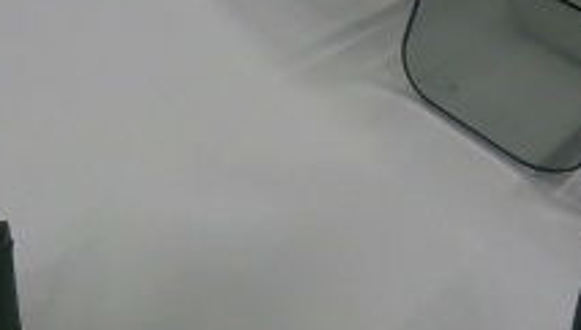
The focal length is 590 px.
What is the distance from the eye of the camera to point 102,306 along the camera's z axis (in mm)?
119

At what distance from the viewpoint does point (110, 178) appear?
0.473 feet

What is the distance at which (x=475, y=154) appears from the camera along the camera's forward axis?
0.171 meters

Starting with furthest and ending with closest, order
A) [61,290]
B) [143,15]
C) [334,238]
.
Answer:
1. [143,15]
2. [334,238]
3. [61,290]

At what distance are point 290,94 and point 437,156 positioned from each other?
0.149ft

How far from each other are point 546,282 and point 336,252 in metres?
0.050

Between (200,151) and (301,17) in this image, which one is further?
(301,17)

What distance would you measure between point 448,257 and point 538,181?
41 millimetres

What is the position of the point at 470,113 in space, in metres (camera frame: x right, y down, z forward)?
(0.051, -0.014, 0.175)

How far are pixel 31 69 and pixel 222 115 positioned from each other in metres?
0.057

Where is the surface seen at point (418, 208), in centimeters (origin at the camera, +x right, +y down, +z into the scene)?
(3.2, 1.1, 15.3)

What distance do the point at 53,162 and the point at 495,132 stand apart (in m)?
0.120

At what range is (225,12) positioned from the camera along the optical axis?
20.2 cm

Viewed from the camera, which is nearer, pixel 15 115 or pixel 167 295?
pixel 167 295

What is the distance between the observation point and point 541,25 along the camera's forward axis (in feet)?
0.495

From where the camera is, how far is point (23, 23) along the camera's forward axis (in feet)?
0.598

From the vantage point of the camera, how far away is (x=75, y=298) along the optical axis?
0.393ft

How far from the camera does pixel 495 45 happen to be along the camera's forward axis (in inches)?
6.30

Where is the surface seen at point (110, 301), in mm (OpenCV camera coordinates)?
(-38, 29, 121)

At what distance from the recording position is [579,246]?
0.500 feet

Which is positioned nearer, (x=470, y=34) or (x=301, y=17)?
(x=470, y=34)

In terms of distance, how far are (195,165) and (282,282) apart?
4.1 cm

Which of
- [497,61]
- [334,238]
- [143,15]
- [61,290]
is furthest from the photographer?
[143,15]
